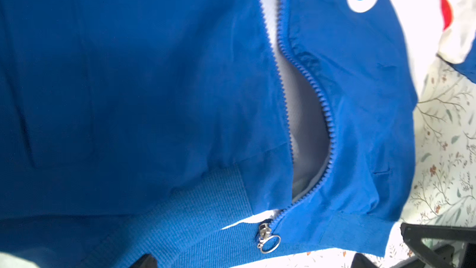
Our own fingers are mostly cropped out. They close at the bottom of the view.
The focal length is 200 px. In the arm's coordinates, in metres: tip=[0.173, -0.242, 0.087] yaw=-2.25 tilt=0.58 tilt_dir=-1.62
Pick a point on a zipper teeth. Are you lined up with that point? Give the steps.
Zipper teeth: at (284, 45)
Spot straight below the gripper: (221, 222)
Error right in the picture: about 0.056 m
Error up in the picture: about 0.115 m
Picture right, in the arm's axes = (cos(yaw), sin(yaw)) = (cos(-2.25), sin(-2.25)) = (-0.628, -0.778)
Picture up, in the arm's axes = (-sin(yaw), cos(yaw)) = (0.778, -0.628)
Move = error right * picture right + error up * picture up = 0.056 * (-0.628, -0.778) + 0.115 * (0.778, -0.628) = (0.054, -0.116) m
Goal = tip + move = (0.173, -0.242) + (0.054, -0.116) = (0.227, -0.358) m
Length of the move = sqrt(0.054^2 + (-0.116)^2) = 0.128 m
Lined up (within 0.02 m)? 0.128 >= 0.02, so no
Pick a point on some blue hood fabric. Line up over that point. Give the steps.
Blue hood fabric: at (129, 145)
Spot straight below the gripper: (221, 222)
Error right in the picture: about -0.049 m
Error up in the picture: about 0.050 m
Picture right, in the arm's axes = (cos(yaw), sin(yaw)) = (cos(-2.25), sin(-2.25)) = (-0.628, -0.778)
Picture up, in the arm's axes = (-sin(yaw), cos(yaw)) = (0.778, -0.628)
Move = error right * picture right + error up * picture up = -0.049 * (-0.628, -0.778) + 0.050 * (0.778, -0.628) = (0.070, 0.007) m
Goal = tip + move = (0.173, -0.242) + (0.070, 0.007) = (0.243, -0.235) m
Length of the move = sqrt(0.070^2 + 0.007^2) = 0.070 m
Lined up before the move (within 0.02 m)? 0.070 >= 0.02, so no
